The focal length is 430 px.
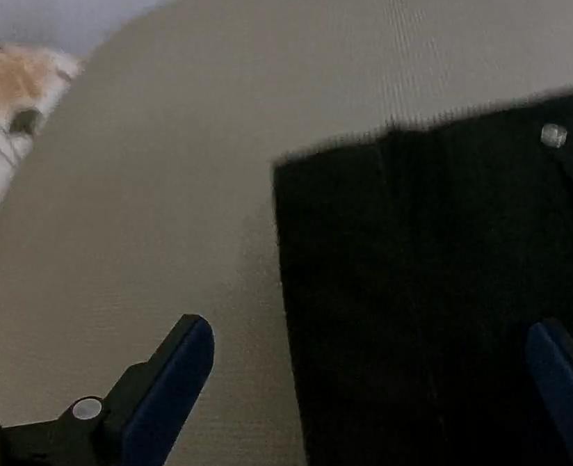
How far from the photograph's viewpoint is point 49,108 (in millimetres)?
435

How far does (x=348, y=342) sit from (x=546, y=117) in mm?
117

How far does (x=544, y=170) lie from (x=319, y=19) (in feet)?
0.84

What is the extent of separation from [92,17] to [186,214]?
0.62 meters

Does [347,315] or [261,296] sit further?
[261,296]

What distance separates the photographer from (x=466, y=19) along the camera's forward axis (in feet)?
0.82

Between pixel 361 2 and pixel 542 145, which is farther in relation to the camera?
pixel 361 2

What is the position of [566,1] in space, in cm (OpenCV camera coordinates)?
(19.4, -16.7, 22.3)

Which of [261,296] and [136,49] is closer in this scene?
[261,296]

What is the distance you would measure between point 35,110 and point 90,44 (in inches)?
13.28

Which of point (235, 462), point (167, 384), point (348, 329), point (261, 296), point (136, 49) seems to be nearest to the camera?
point (167, 384)

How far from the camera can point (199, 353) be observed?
0.11m

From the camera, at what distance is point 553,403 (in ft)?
0.26

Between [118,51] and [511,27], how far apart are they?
1.429 ft

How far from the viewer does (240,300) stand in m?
0.19

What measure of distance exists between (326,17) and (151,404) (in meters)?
0.32

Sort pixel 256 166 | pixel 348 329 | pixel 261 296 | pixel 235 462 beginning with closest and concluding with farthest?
pixel 348 329
pixel 235 462
pixel 261 296
pixel 256 166

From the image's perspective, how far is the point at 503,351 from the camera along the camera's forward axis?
99mm

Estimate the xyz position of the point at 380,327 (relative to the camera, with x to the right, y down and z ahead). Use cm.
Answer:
(2.5, 2.6, 11.1)

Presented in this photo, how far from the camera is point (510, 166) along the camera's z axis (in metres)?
0.13

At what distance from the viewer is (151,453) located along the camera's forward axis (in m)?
0.08

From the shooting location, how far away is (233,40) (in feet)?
1.14

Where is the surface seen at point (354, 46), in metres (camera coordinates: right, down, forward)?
(0.044, -0.129, 0.274)
